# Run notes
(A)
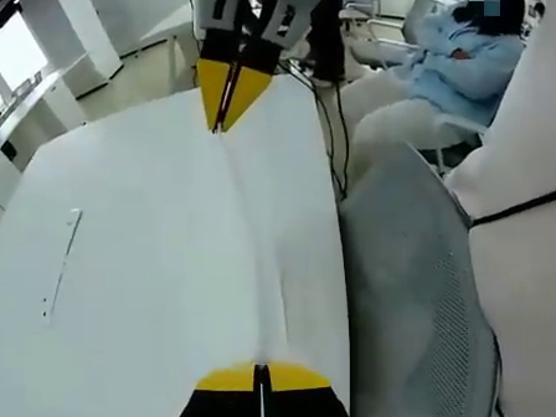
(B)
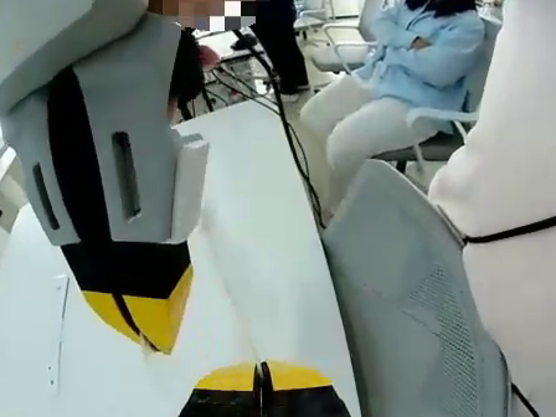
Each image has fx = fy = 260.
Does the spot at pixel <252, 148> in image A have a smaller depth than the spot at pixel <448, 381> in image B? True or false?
false

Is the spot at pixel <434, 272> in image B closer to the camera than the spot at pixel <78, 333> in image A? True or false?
true

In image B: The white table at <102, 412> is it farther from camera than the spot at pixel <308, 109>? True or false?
false

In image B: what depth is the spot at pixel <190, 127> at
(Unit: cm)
70.6

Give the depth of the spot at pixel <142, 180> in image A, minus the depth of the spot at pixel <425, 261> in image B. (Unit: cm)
28.6

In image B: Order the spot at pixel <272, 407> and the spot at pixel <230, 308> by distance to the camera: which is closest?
spot at pixel <272, 407>

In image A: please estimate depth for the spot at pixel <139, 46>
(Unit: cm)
360.8

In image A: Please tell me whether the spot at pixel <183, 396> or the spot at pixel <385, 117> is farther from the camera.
spot at pixel <385, 117>

